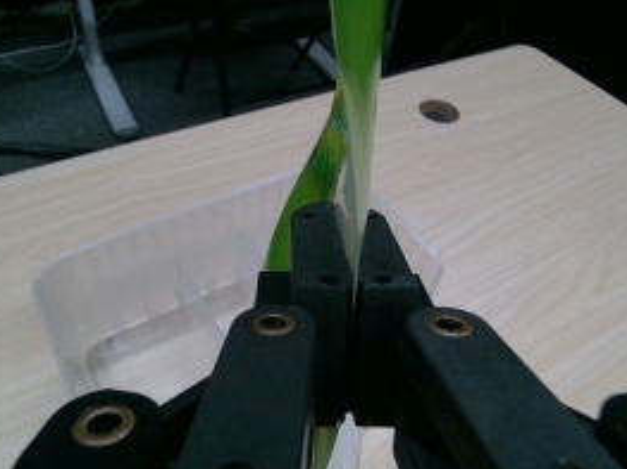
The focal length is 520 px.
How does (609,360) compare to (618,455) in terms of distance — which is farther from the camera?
(609,360)

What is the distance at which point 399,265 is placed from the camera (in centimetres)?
9.0

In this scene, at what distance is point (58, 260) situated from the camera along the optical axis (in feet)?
1.027

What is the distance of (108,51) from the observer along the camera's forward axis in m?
1.734

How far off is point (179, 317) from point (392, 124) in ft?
1.098

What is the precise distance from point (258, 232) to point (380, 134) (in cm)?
23.9

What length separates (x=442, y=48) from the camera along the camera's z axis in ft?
5.329

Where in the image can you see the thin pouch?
(358, 67)

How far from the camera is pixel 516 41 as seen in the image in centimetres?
147.3

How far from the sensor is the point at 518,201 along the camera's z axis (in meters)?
0.533

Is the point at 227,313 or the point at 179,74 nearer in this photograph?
the point at 227,313

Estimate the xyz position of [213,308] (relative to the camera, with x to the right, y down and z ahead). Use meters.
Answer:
(-0.079, 0.059, 0.407)

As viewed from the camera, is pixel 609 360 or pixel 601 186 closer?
pixel 609 360

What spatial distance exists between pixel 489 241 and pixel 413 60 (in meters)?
1.408

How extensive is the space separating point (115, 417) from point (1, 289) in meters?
0.403

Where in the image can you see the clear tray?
[139, 286]

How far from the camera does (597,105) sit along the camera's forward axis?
0.677 meters

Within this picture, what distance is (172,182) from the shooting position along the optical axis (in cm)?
49.8

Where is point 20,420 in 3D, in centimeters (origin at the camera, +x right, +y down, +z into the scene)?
(-19.5, 12.4, 33.3)
